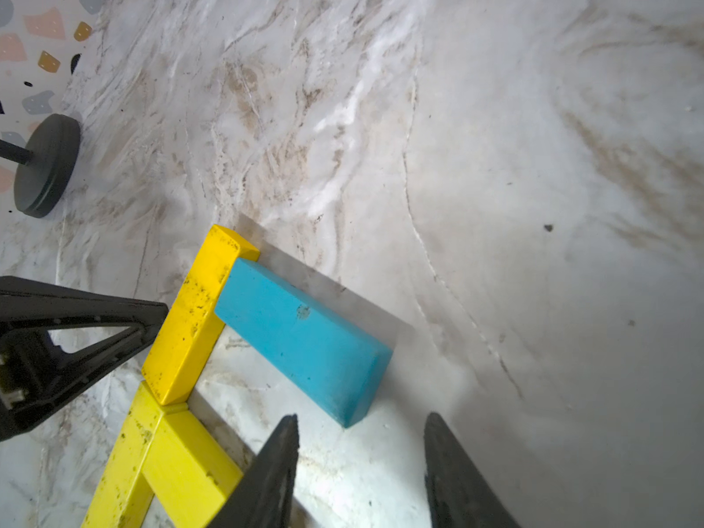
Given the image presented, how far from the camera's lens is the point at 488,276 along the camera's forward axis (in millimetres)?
106

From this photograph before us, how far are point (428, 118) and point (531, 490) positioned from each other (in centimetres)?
13.3

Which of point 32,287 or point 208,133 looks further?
point 208,133

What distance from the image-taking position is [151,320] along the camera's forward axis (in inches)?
6.94

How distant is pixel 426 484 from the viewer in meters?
0.102

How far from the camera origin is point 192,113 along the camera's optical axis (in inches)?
9.06

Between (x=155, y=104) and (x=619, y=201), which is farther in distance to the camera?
(x=155, y=104)

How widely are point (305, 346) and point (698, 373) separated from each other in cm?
12.0

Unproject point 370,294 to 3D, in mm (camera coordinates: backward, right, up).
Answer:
(-128, 8, -12)

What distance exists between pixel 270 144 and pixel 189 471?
0.163 metres

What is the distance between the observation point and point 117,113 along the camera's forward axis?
299 millimetres

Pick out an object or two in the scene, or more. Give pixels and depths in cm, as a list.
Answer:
- worktop (539, 229): 10.1 cm
- blue plank (301, 341): 12.2 cm

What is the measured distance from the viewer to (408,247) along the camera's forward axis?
0.123 meters

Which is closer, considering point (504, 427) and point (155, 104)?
point (504, 427)

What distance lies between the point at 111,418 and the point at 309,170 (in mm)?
204

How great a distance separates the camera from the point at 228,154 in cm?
19.7

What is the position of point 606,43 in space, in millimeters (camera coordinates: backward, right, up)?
(-102, 91, 73)

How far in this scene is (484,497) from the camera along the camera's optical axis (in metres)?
0.062
